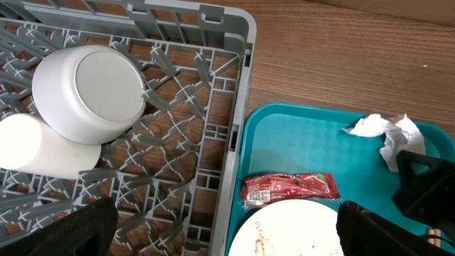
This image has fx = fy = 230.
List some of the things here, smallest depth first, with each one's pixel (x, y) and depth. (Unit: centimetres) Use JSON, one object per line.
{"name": "white cup", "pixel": [28, 144], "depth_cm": 23.1}
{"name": "white cup", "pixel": [89, 94], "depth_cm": 23.6}
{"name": "white plate", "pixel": [287, 227], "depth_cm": 31.6}
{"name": "red snack wrapper", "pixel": [260, 191], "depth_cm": 31.7}
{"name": "crumpled white tissue", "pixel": [402, 134], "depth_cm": 32.3}
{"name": "gray plastic dish rack", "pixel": [170, 176], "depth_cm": 33.0}
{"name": "teal tray", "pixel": [278, 137], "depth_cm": 34.7}

